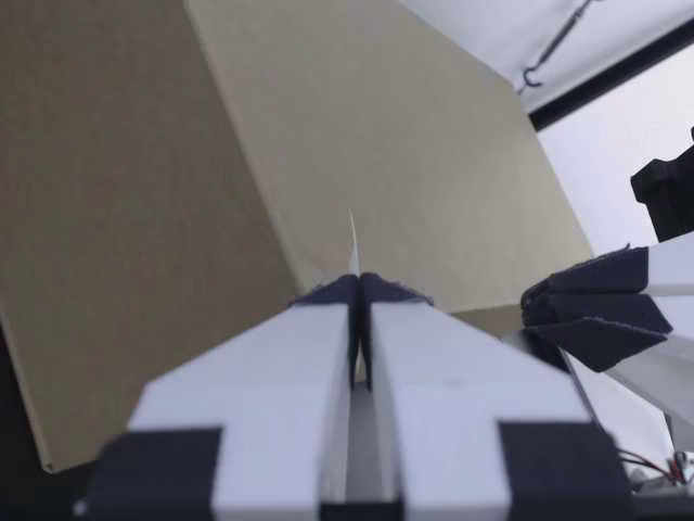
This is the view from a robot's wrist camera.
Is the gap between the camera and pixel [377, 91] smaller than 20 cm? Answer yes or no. No.
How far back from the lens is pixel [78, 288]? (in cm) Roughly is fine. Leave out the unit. 22
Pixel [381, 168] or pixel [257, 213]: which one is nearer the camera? pixel [257, 213]
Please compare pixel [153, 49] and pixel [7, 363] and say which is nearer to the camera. pixel [153, 49]
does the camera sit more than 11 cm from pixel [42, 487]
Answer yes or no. Yes.
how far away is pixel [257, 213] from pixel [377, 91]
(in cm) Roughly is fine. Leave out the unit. 13
